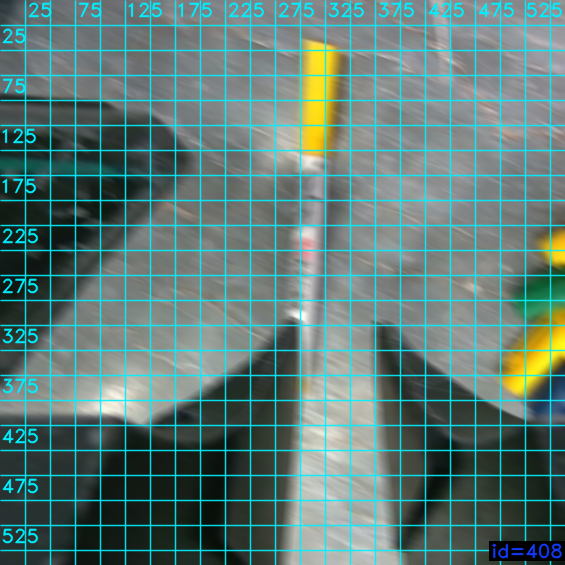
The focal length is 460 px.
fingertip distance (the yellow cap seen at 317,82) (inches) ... 3.6
